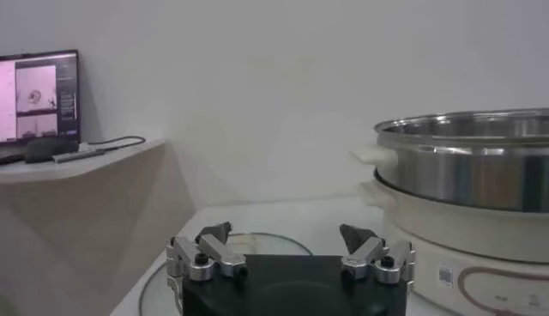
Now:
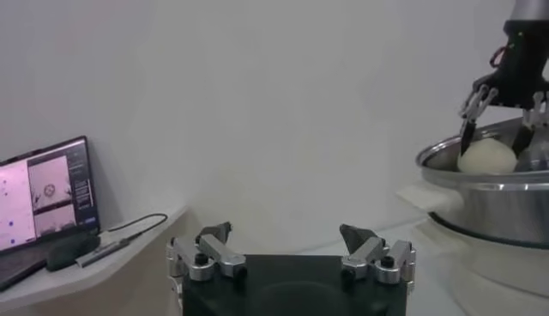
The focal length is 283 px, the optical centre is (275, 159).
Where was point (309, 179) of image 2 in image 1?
[285, 135]
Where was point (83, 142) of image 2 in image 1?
[74, 55]
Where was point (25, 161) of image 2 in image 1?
[13, 63]
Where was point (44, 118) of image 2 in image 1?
[37, 23]
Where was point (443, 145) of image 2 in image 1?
[404, 122]
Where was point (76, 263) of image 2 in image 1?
[53, 159]
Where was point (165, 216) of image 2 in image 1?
[143, 139]
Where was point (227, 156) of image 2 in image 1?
[213, 99]
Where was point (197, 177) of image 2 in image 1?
[181, 113]
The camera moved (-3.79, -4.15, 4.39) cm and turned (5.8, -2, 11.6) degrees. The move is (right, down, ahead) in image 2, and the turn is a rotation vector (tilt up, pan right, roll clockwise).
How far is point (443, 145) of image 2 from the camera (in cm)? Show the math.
Same point in image 1: (404, 122)
Lens distortion: small
Corrected for the turn = (404, 122) rotated by (-5.8, 2, -11.6) degrees = (407, 124)
Disparity in x = 407 - 443 = -36 px
Pixels from centre = 407 - 275 = 132 px
Depth = (focal length * move right - pixels from centre * move ahead) / disparity = (283 * (-3.79) - 132 * 4.39) / (-36) = (-1072.57 - 579.48) / (-36) = -1652.05 / (-36) = 45.9 cm
